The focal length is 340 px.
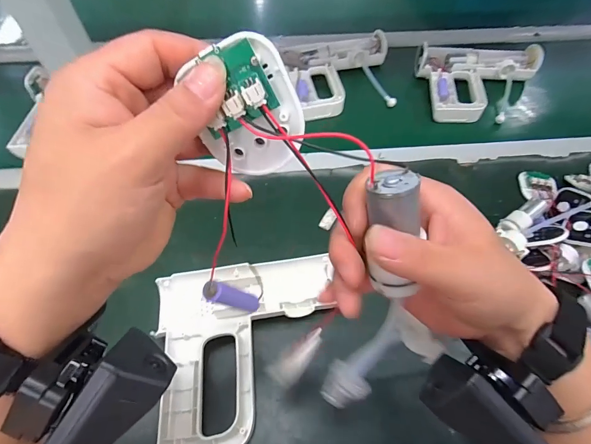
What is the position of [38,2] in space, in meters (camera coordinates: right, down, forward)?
(-0.226, -0.191, 0.317)

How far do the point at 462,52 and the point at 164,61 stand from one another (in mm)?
669

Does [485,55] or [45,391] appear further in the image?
[485,55]

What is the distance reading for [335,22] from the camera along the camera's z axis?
3.267 ft

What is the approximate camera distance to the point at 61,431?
0.13m

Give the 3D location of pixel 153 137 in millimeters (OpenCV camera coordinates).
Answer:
(-52, -30, 127)

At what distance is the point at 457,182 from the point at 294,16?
69.1 cm

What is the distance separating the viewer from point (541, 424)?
0.536 ft

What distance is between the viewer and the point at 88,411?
133 millimetres

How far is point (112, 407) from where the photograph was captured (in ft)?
0.45

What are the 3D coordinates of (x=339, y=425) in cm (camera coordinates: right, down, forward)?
(4.3, 20.1, 32.4)

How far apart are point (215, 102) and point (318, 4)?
37.31 inches

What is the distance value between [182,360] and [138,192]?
27.1 cm

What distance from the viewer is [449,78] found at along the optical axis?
24.57 inches

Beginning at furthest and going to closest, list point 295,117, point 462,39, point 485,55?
point 462,39 → point 485,55 → point 295,117

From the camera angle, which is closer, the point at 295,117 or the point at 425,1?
the point at 295,117

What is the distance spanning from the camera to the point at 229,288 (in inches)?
8.27

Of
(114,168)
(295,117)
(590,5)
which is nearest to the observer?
(114,168)

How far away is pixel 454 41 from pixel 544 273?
62.1cm

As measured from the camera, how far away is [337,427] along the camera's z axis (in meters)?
0.32

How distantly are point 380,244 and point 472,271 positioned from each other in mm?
44

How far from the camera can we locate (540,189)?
1.615ft

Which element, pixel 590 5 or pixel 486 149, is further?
pixel 590 5
